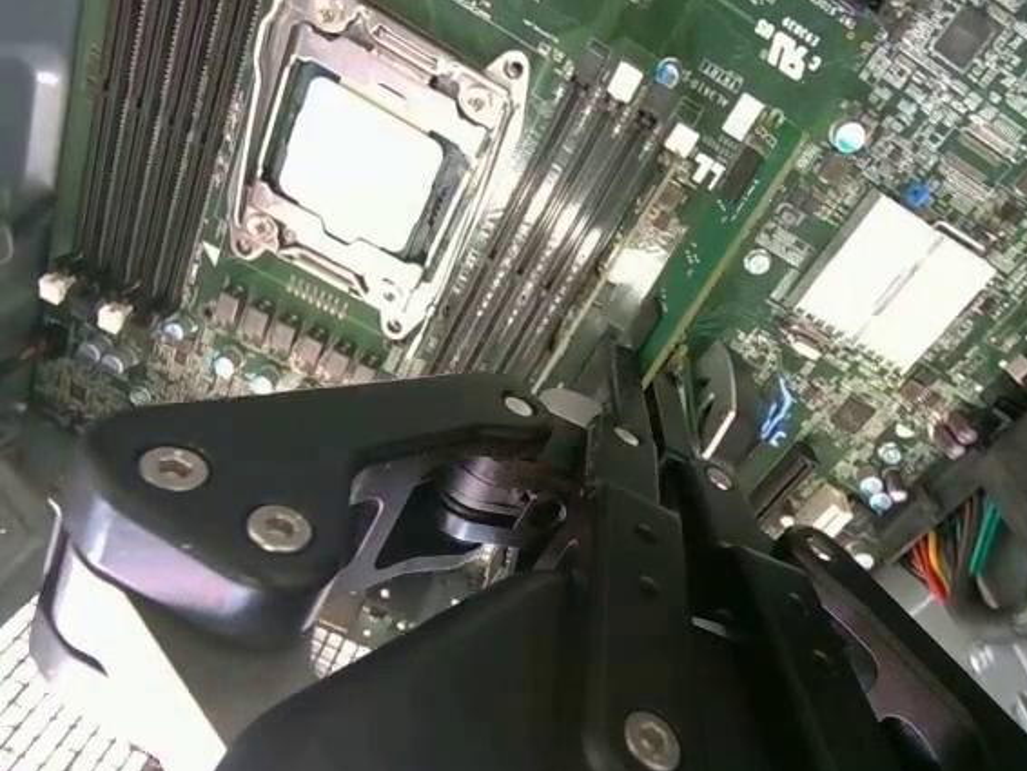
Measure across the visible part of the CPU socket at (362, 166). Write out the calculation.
Actual size: about 7.8 cm
Opposite edges: (241, 128), (485, 205)
Apparent size = sqrt((485 - 241)^2 + (205 - 128)^2) = 256 px
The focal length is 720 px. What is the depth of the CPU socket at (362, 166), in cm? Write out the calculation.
Distance from the camera = focal length * actual size / apparent size = 720 * 7.8 / 256 = 21.9 cm
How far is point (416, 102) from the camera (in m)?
0.21
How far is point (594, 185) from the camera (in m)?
0.22
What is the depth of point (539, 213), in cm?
22.4
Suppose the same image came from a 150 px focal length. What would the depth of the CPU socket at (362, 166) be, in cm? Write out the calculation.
Distance from the camera = focal length * actual size / apparent size = 150 * 7.8 / 256 = 4.6 cm
